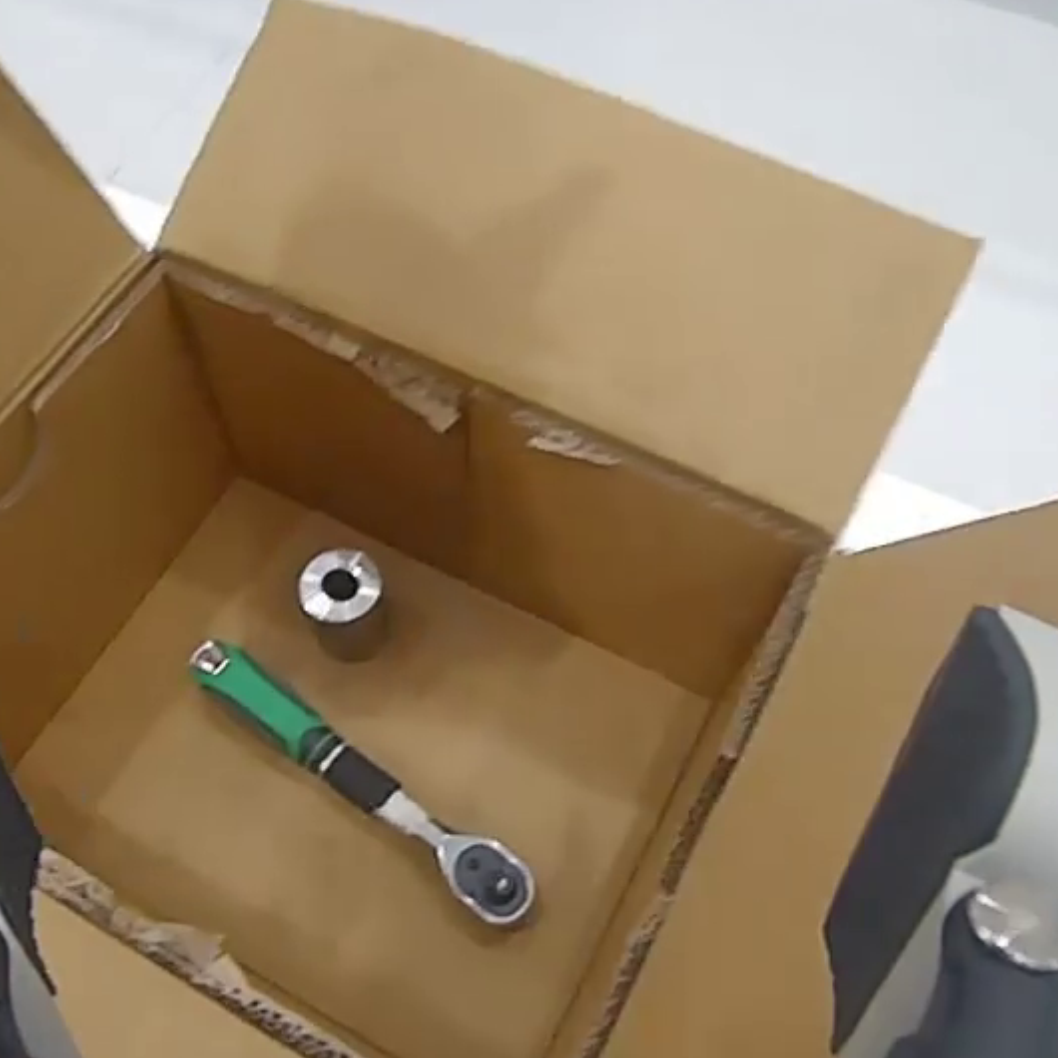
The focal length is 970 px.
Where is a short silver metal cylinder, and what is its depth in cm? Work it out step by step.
Position in the image: (338, 589)
Endpoints: (343, 547), (343, 659)
Size in pixels = 659 - 547 = 112 px
Real size ≈ 5.5 cm
Depth = focal length * real size / size in pixels = 970 * 5.5 / 112 = 47.6 cm
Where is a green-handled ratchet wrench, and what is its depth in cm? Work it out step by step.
Position in the image: (490, 883)
Endpoints: (204, 641), (528, 913)
Size in pixels = sqrt((528 - 204)^2 + (913 - 641)^2) = 423 px
Real size ≈ 19.9 cm
Depth = focal length * real size / size in pixels = 970 * 19.9 / 423 = 45.6 cm
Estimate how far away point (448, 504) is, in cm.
46.2
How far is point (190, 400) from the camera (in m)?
0.48
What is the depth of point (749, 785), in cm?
29.8
